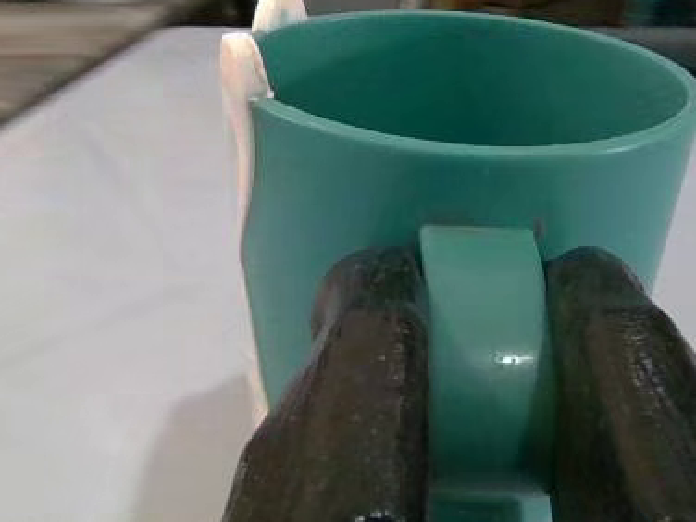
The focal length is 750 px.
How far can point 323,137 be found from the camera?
10.2 cm

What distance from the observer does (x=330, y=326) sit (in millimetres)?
77

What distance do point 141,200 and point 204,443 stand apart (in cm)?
16.0

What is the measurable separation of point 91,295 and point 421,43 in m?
0.158

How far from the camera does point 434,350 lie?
0.079 m

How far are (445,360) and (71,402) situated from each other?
171 mm

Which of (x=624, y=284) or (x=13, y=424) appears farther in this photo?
(x=13, y=424)

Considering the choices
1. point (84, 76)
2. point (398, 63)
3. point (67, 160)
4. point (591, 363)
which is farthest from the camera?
point (84, 76)

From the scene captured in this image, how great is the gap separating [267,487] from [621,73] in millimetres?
124

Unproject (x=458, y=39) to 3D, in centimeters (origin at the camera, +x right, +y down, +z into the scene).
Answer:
(2.6, -5.2, 17.3)

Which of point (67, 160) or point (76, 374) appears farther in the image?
point (67, 160)

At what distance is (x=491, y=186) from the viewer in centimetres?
9.6

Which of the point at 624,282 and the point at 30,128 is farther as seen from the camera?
the point at 30,128

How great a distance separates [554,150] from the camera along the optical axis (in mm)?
96

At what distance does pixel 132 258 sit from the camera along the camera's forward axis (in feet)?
0.959

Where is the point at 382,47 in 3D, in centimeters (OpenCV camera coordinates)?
(0.8, -4.9, 16.9)

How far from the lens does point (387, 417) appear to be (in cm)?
6.4

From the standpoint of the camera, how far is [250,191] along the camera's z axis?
12.4 cm

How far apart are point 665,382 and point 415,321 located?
0.079 feet

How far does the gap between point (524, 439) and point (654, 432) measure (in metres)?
0.018

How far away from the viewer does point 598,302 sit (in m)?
0.076

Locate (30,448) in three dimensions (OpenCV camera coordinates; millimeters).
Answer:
(-84, 49, 206)

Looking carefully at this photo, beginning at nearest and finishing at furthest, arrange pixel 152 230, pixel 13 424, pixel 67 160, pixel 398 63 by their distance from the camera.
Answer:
1. pixel 398 63
2. pixel 13 424
3. pixel 152 230
4. pixel 67 160
